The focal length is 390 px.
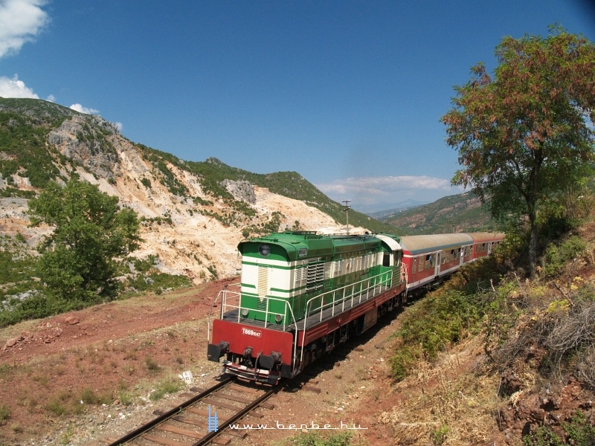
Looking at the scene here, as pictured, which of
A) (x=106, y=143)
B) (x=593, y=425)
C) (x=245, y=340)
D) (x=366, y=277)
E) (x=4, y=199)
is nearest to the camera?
(x=593, y=425)

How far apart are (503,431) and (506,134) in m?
8.60

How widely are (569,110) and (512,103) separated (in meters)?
1.92

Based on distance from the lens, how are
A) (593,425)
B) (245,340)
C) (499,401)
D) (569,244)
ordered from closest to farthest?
(593,425)
(499,401)
(245,340)
(569,244)

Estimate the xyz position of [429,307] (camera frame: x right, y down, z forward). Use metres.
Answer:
(4.90, 3.13, 14.56)

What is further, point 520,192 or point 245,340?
point 520,192

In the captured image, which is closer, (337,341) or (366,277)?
(337,341)

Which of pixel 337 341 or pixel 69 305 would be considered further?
pixel 69 305

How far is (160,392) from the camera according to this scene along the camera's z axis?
952 centimetres

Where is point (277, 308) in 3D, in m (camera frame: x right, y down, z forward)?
(-0.56, 2.34, 10.71)

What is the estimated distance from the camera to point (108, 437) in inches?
301

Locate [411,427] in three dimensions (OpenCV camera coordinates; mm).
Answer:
(2080, 3732, 7148)

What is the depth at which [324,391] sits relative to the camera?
33.6 ft

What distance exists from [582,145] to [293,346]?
10615mm

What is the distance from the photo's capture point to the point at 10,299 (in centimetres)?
2316

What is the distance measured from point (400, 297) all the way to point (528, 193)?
7.41 meters

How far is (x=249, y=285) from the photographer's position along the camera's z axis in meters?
11.1

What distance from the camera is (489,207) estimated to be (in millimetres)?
15188

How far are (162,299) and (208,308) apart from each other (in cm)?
453

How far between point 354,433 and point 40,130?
5757 centimetres

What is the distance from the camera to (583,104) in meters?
11.5

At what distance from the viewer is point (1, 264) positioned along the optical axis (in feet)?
94.3

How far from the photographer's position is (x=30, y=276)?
27.8 m
